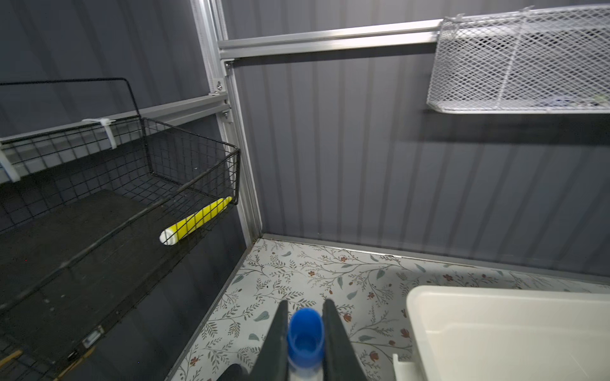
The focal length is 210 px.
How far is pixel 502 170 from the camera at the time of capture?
44.1cm

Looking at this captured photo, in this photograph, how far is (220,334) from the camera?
416 mm

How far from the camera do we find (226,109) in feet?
1.595

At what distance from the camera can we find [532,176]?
43.3 cm

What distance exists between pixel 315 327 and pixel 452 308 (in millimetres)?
291

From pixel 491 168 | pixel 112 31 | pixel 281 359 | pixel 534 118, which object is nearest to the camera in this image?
pixel 281 359

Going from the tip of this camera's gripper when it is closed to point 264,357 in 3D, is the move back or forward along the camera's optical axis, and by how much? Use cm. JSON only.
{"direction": "back", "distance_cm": 3.1}

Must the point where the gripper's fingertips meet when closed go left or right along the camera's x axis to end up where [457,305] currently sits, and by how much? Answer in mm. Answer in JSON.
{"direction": "right", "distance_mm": 195}

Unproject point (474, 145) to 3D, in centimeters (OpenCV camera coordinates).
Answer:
(34.4, -8.5, 43.4)

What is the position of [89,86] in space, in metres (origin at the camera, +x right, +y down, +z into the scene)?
(-0.270, -0.121, 0.265)

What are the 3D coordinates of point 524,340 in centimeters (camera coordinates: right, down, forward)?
(29.3, 18.8, 28.4)

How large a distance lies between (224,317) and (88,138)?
1.215 feet

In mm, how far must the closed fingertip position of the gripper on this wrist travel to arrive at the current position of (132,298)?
169

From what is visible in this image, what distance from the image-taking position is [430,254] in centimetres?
57.8

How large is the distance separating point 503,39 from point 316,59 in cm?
29.0

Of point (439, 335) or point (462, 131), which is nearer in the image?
point (439, 335)

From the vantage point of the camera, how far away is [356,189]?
0.545 m

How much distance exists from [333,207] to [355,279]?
7.12 inches

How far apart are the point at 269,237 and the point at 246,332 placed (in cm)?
28.1

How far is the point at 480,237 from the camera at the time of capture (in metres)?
0.519

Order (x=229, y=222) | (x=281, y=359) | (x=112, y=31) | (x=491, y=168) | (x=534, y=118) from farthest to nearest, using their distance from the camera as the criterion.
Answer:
(x=229, y=222) → (x=491, y=168) → (x=534, y=118) → (x=112, y=31) → (x=281, y=359)

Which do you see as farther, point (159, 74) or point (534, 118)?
point (534, 118)

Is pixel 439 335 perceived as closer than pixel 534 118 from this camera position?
Yes

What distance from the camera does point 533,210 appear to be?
0.461 m

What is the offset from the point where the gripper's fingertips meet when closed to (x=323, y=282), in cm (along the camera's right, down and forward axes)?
(4.2, 15.0, 40.5)

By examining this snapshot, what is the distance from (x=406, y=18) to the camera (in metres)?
0.370

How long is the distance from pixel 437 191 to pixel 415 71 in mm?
253
